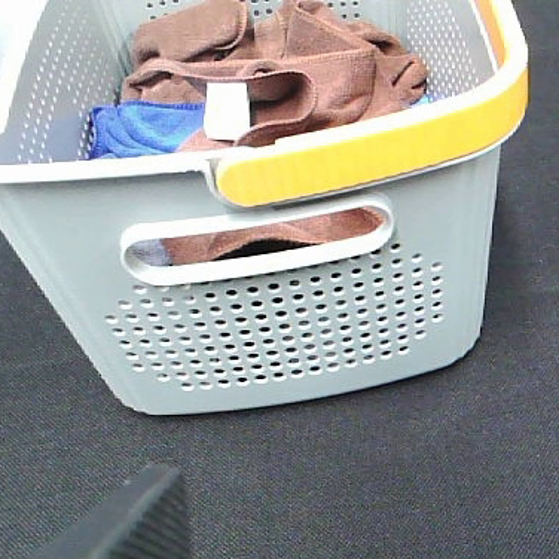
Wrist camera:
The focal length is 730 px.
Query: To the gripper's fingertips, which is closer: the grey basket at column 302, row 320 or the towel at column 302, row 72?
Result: The grey basket
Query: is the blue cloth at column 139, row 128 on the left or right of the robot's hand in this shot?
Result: Left
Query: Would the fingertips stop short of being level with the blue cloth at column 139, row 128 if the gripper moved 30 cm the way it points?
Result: Yes
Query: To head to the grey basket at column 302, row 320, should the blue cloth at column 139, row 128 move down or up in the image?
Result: Down
